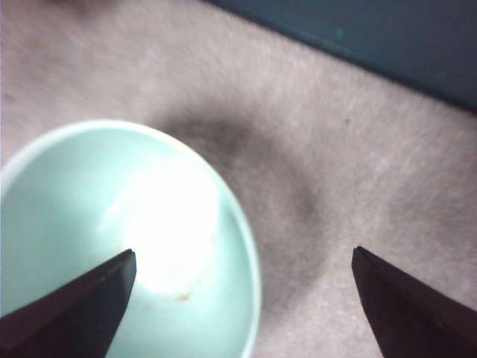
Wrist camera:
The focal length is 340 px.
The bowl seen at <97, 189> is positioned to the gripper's left.
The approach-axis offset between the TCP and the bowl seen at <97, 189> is 5 cm.
